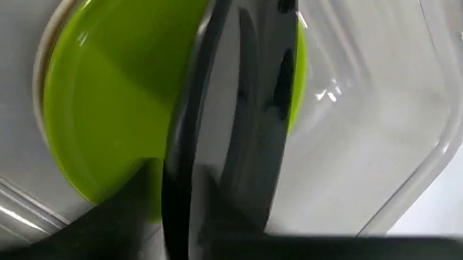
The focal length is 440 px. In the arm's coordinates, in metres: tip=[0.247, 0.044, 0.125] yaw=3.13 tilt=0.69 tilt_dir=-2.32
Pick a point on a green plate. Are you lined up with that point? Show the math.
Green plate: pixel (119, 56)
Going straight down, the gripper lands at: (113, 110)
Error right in the picture ≈ 0.004 m
Error up in the picture ≈ 0.025 m
Picture right, in the arm's axes = (cos(yaw), sin(yaw)) = (cos(3.13), sin(3.13)) = (-1.000, 0.012)
Picture up, in the arm's axes = (-sin(yaw), cos(yaw)) = (-0.012, -1.000)
Move = error right · picture right + error up · picture up = 0.004 · (-1.000, 0.012) + 0.025 · (-0.012, -1.000) = (-0.004, -0.025) m
Target = tip + move = (0.247, 0.044) + (-0.004, -0.025) = (0.243, 0.019) m
Distance to move = √((-0.004)² + (-0.025)²) = 0.025 m
Lined up (within 0.02 m)? 0.025 ≥ 0.02, so no
